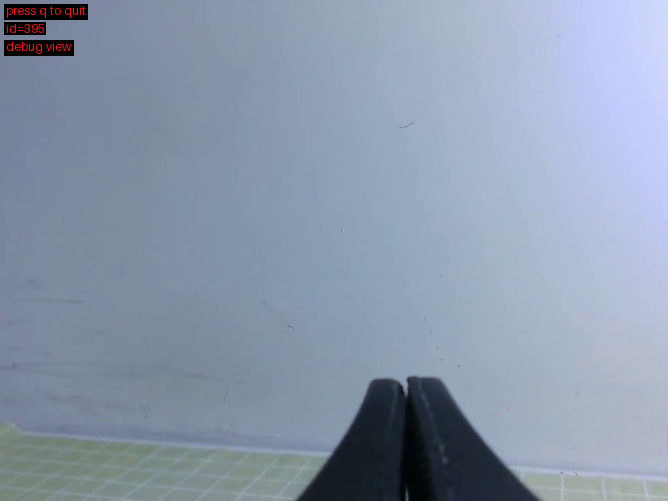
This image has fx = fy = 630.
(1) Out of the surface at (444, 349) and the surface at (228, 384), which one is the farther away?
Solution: The surface at (228, 384) is further away.
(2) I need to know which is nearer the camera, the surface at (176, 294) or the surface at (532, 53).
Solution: The surface at (532, 53) sits closer.
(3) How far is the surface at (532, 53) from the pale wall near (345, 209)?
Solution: Looks like 0.306 m.
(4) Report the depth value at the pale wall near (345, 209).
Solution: Looks like 0.853 m.
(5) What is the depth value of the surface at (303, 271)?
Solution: It's 0.887 m away.
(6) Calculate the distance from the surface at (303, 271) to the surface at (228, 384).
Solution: approx 0.217 m
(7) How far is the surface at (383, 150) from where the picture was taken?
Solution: It's 0.823 m away.
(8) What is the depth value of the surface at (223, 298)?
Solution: Depth: 0.938 m.
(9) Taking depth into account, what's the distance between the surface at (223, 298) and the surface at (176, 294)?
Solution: Estimated: 0.078 m.
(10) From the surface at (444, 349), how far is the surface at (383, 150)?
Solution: They're about 0.276 m apart.
